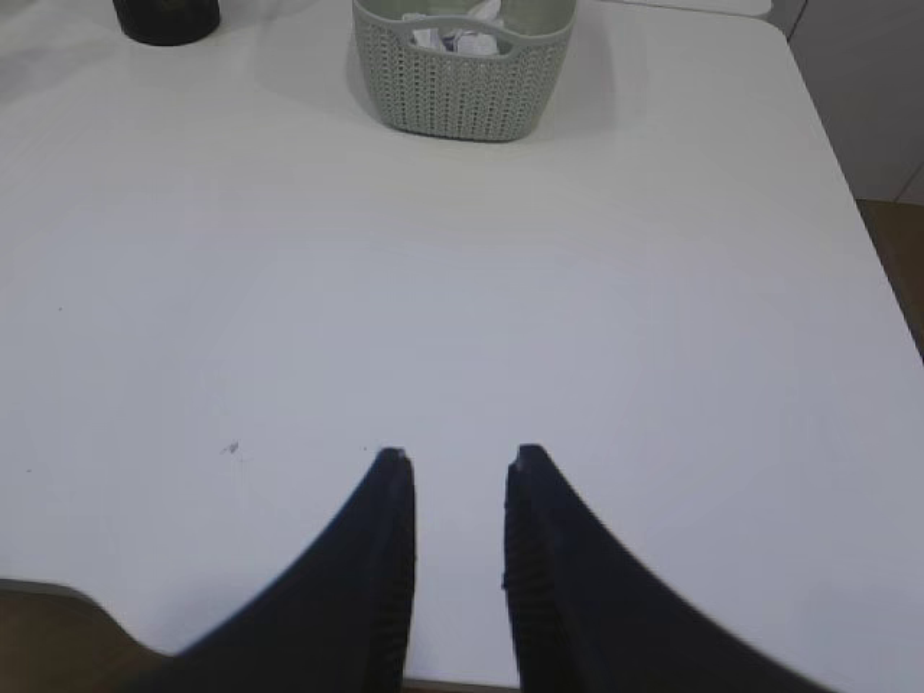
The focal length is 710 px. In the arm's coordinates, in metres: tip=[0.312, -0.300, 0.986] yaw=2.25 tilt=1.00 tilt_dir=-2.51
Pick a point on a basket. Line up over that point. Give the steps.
Basket: pixel (428, 93)
Going straight down, the gripper lands at: (408, 654)
Gap right in the picture ≈ 0.004 m
Gap up in the picture ≈ 0.347 m
Picture right, in the arm's axes = (cos(yaw), sin(yaw)) = (cos(2.25), sin(2.25)) = (-0.628, 0.778)
Picture up, in the arm's axes = (-sin(yaw), cos(yaw)) = (-0.778, -0.628)
Move = gap right × picture right + gap up × picture up = 0.004 × (-0.628, 0.778) + 0.347 × (-0.778, -0.628) = (-0.272, -0.215) m
Target = tip + move = (0.312, -0.300) + (-0.272, -0.215) = (0.040, -0.515) m
Length of the move = √((-0.272)² + (-0.215)²) = 0.347 m
Lined up before the move (within 0.02 m)? 0.347 ≥ 0.02, so no
